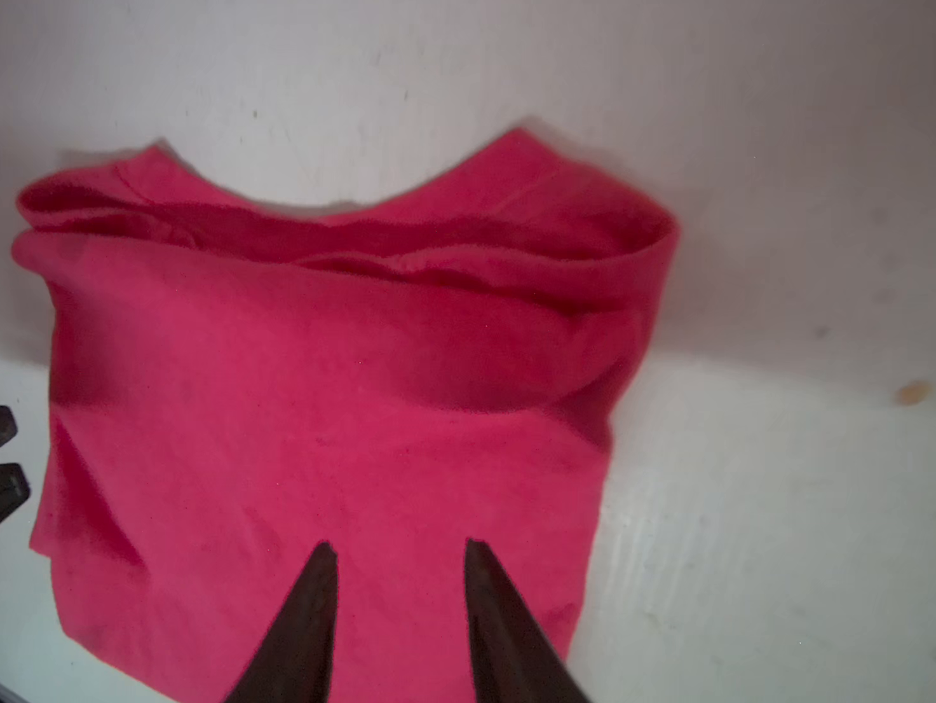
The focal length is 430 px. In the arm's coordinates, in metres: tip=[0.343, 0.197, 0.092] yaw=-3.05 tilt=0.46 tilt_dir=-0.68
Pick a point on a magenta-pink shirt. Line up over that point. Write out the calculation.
Magenta-pink shirt: pixel (337, 373)
Spot straight below the gripper: (453, 452)
Gap right in the image ≈ -0.039 m
Gap up in the image ≈ 0.025 m
Image right, in the arm's axes = (cos(yaw), sin(yaw)) = (cos(-3.05), sin(-3.05)) = (-0.996, -0.091)
Image up, in the arm's axes = (-sin(yaw), cos(yaw)) = (0.091, -0.996)
Move = gap right · image right + gap up · image up = -0.039 · (-0.996, -0.091) + 0.025 · (0.091, -0.996) = (0.041, -0.021) m
Target = tip + move = (0.343, 0.197) + (0.041, -0.021) = (0.384, 0.176) m
Length of the move = √(0.041² + (-0.021)²) = 0.046 m
Already lined up (within 0.02 m)? 0.046 ≥ 0.02, so no
